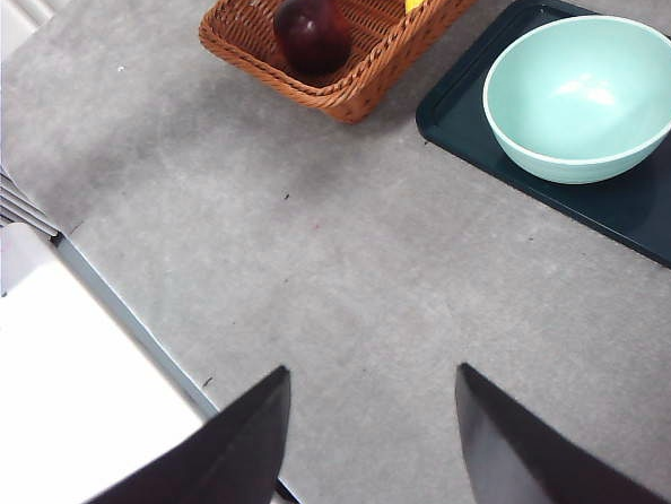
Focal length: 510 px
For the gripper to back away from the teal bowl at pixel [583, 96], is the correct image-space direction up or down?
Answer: down
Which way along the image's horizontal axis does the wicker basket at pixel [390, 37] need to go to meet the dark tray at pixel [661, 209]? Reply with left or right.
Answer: right
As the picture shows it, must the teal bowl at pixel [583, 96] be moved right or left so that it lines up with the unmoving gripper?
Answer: left
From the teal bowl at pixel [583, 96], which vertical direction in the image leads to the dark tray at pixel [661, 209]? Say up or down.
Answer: down
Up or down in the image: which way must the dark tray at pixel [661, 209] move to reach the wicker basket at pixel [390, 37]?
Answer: up
